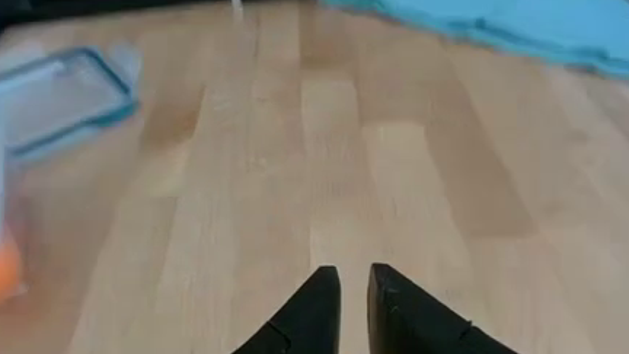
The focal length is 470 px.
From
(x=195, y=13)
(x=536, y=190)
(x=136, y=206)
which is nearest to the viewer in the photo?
(x=536, y=190)

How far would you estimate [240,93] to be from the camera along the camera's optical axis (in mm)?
442

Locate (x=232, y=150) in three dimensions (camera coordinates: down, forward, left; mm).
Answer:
(-20, 377, 66)

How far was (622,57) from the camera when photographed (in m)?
0.409

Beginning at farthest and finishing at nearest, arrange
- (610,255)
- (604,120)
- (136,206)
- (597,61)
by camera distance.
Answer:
(597,61), (604,120), (136,206), (610,255)

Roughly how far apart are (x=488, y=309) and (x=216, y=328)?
0.486ft

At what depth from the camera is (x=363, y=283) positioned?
0.269m

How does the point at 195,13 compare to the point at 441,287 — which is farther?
the point at 195,13

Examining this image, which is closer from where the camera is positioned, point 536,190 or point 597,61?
point 536,190

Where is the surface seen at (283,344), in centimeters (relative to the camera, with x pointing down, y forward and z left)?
(2.4, 6.7, 0.5)

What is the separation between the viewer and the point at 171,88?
462 mm

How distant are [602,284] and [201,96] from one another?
1.151 ft

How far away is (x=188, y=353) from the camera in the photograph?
0.245 meters

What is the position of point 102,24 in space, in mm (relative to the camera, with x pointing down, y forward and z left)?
(-192, 602, 267)

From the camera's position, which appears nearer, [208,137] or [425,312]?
[425,312]

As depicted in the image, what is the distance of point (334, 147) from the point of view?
14.47 inches

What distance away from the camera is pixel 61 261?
305mm

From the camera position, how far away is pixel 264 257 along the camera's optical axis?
0.954 feet

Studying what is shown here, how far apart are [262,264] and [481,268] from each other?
0.129 m

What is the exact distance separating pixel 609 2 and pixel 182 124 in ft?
1.430

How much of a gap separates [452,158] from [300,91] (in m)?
0.157

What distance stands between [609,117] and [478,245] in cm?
17.4

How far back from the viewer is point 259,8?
587 millimetres
